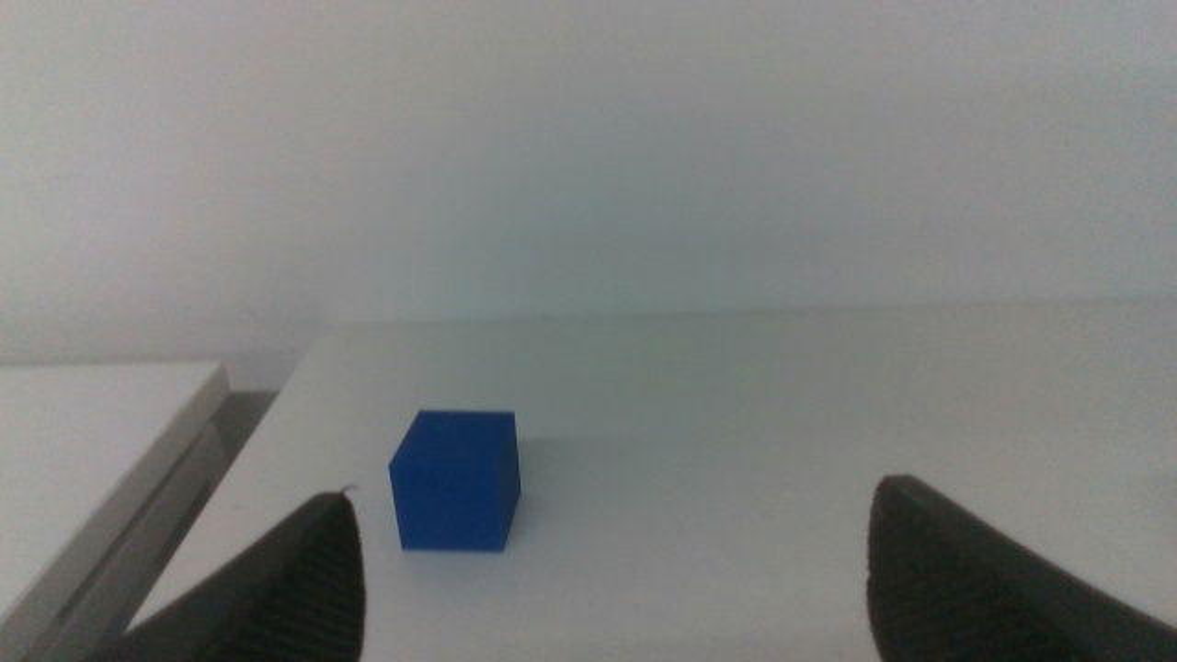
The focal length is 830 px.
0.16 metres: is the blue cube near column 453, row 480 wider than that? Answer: No.
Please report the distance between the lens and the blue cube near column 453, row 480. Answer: About 39 centimetres.
